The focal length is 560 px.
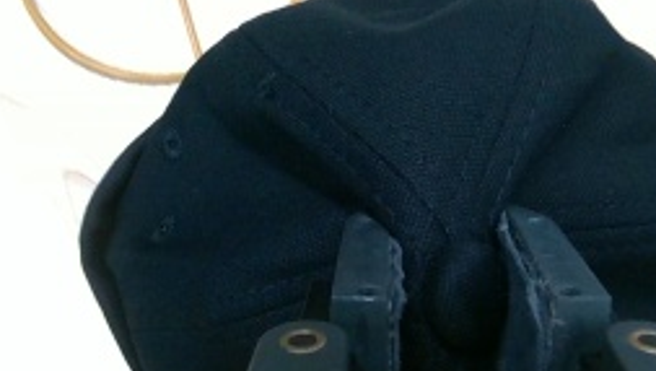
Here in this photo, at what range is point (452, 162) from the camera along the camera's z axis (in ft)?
0.339

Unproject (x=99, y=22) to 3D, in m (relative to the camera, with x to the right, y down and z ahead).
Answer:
(-0.118, -0.085, 0.316)

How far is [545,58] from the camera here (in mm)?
115

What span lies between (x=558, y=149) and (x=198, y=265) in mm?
82

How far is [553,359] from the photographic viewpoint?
7.3 cm

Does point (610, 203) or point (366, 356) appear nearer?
point (366, 356)

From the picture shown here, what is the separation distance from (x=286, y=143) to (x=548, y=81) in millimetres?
55

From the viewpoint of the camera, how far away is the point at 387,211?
0.101 m

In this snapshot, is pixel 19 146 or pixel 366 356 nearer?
pixel 366 356

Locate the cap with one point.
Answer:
[434, 123]

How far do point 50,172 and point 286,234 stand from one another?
0.728 ft

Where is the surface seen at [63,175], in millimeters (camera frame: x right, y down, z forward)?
(-129, -5, 297)

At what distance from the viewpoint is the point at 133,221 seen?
14.0 centimetres

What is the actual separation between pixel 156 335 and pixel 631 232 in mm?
107

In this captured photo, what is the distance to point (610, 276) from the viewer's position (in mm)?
112

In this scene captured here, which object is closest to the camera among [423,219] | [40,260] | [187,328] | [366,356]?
[366,356]

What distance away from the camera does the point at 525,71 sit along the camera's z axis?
0.112 m

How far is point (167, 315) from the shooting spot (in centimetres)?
13.0
